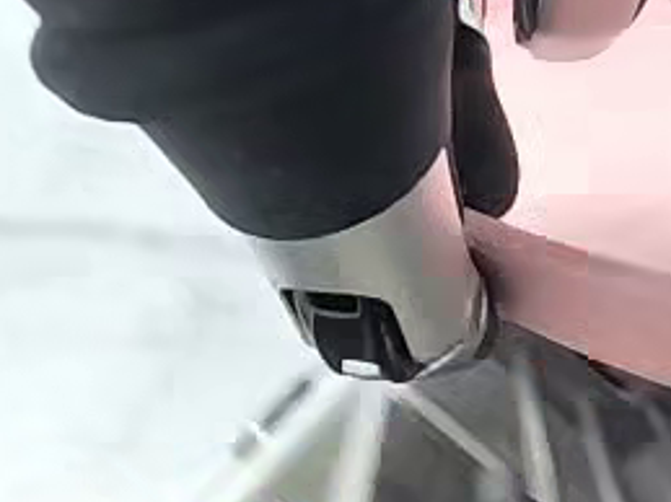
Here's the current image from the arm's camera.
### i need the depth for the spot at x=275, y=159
~2.8 inches.

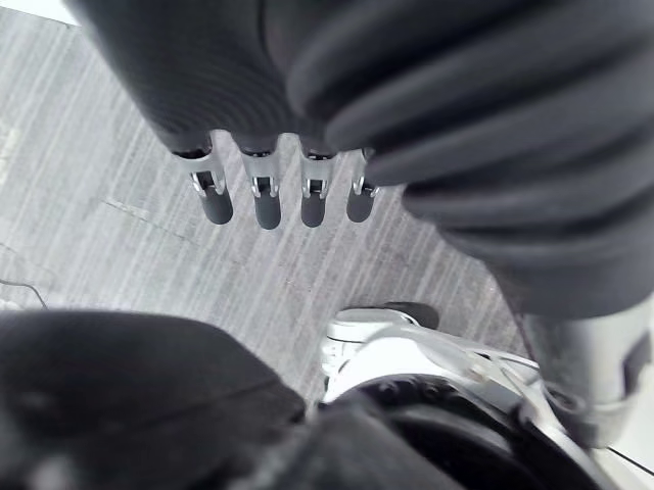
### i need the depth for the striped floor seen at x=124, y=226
~26.1 inches.

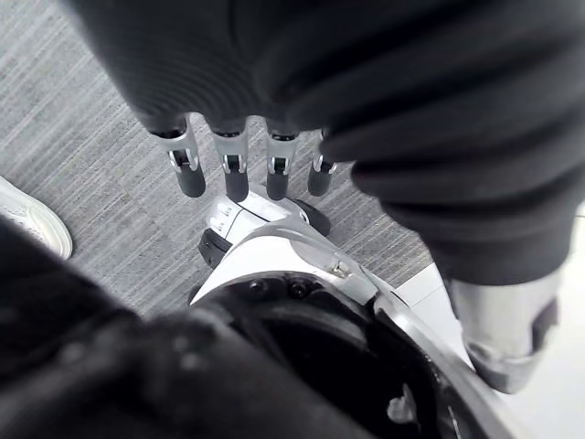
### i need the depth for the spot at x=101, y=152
~21.4 inches.

